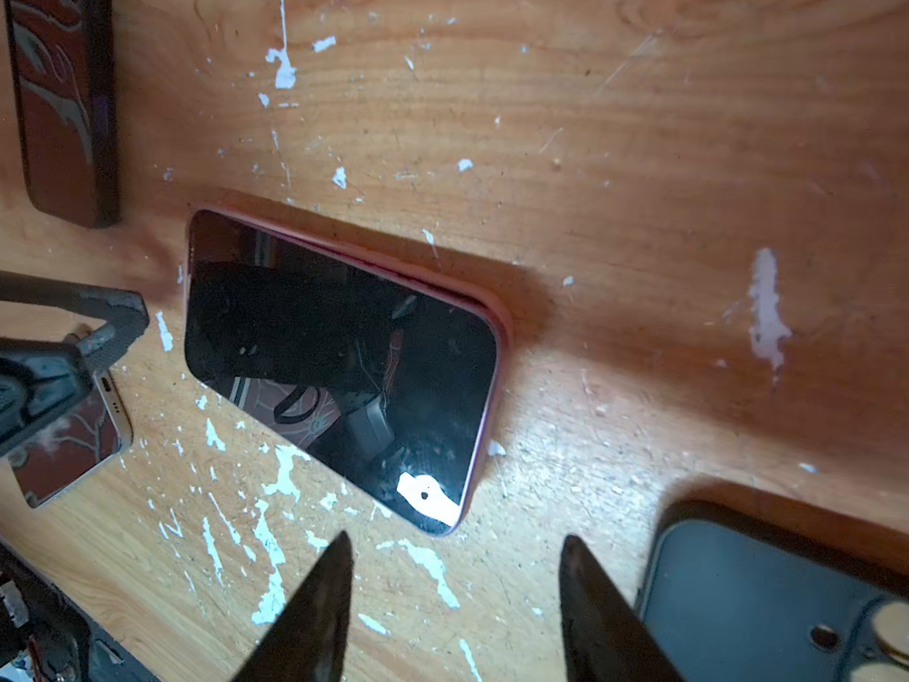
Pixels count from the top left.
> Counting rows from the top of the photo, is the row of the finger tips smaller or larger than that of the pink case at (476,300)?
larger
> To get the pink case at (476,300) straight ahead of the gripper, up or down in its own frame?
up
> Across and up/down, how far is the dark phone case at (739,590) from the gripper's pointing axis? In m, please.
0.077 m right, 0.029 m down
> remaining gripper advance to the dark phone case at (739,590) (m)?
0.011 m
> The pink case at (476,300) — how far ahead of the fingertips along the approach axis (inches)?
2.4 in
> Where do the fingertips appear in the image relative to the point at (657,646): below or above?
above
